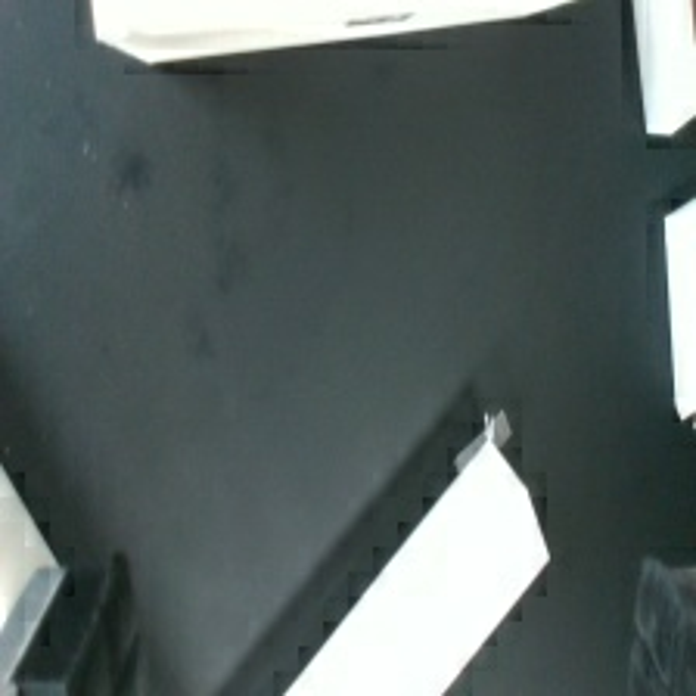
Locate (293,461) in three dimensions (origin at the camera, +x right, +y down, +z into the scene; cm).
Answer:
(-2.3, 2.6, 19.4)

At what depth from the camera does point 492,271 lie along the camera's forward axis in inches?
7.87

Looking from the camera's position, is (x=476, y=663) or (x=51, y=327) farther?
(x=476, y=663)

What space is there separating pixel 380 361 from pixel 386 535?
43 millimetres

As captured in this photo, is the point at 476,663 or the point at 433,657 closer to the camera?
the point at 433,657

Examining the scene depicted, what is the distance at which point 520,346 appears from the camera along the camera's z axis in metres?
0.207

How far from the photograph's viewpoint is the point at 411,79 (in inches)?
7.18

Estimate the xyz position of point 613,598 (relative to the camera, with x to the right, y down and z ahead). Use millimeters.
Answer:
(125, 69, 236)

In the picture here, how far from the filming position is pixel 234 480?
19.0 centimetres

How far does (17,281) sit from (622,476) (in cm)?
25.0

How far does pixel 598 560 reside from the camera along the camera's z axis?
231 mm

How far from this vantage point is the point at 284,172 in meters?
0.178

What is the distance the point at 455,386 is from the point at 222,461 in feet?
0.312

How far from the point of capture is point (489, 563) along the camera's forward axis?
0.585 ft

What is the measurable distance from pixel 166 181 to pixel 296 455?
74 millimetres

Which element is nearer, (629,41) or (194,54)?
(194,54)

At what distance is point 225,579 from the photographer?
0.639 ft

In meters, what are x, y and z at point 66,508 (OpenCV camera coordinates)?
(-0.104, 0.034, 0.179)

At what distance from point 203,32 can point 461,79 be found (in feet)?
0.327

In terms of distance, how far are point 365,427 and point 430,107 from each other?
7.4 centimetres

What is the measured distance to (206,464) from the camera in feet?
0.613
